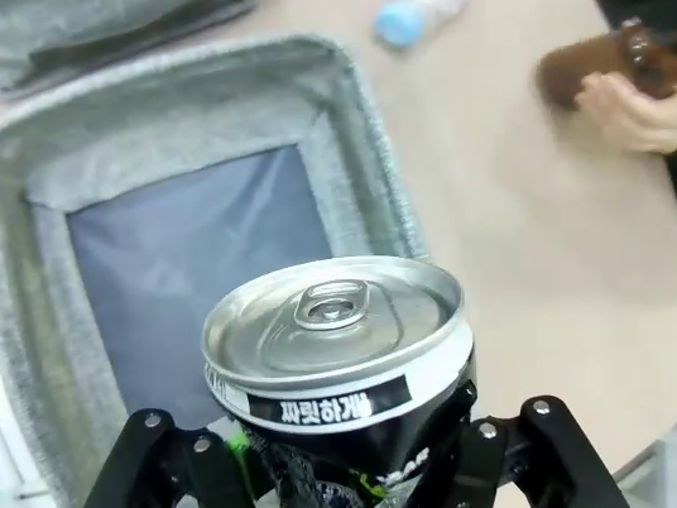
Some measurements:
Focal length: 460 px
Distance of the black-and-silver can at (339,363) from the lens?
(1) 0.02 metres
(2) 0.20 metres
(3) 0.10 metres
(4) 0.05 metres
(3)
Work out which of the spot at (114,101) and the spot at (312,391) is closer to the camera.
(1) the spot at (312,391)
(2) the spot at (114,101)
(1)
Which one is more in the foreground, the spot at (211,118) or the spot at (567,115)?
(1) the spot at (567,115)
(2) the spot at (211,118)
(2)
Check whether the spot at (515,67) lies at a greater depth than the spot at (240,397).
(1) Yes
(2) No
(1)
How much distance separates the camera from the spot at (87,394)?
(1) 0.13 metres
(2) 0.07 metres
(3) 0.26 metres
(3)
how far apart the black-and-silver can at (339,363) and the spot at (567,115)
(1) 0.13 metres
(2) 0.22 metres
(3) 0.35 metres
(3)
